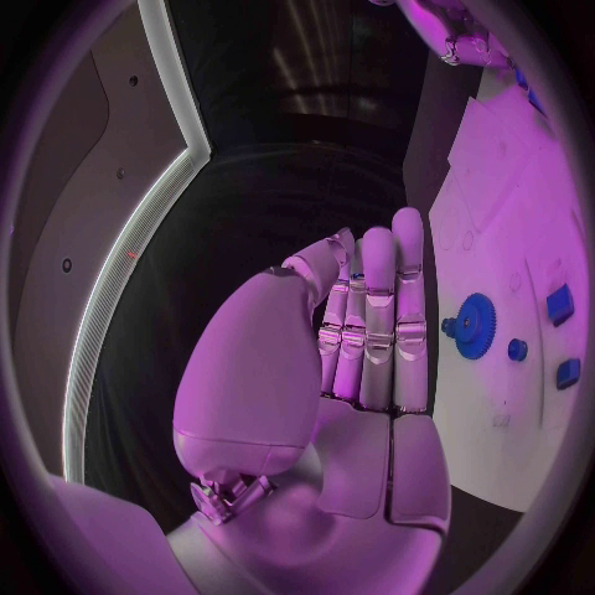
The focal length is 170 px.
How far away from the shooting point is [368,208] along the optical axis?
636mm

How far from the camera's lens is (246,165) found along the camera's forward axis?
917mm

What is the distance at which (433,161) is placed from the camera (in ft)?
0.926

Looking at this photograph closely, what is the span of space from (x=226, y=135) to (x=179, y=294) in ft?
3.467

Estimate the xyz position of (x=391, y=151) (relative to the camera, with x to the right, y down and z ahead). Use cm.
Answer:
(55.7, -71.1, 79.4)

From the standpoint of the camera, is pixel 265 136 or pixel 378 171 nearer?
pixel 378 171

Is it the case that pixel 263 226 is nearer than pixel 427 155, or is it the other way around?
pixel 427 155

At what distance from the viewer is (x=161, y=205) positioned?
835 millimetres

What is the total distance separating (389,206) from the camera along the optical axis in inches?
24.71

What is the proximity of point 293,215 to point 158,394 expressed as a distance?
797 millimetres

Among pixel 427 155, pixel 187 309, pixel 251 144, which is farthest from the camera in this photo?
pixel 251 144

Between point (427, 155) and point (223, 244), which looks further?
point (223, 244)

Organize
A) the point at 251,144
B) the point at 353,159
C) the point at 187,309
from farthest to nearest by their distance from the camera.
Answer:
1. the point at 251,144
2. the point at 353,159
3. the point at 187,309

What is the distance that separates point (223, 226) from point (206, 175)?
58.8 cm

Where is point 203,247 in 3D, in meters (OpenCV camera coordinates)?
(-0.444, -0.188, 0.698)

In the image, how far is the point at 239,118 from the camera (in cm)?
88.9

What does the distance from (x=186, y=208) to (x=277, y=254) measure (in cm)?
73.3

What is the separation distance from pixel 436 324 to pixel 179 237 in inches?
42.26

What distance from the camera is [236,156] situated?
0.996 m

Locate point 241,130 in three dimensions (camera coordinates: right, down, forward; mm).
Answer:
(-425, -972, 957)

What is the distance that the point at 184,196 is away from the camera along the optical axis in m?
0.930

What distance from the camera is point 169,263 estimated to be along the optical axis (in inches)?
27.36

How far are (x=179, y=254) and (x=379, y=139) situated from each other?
1.231 meters
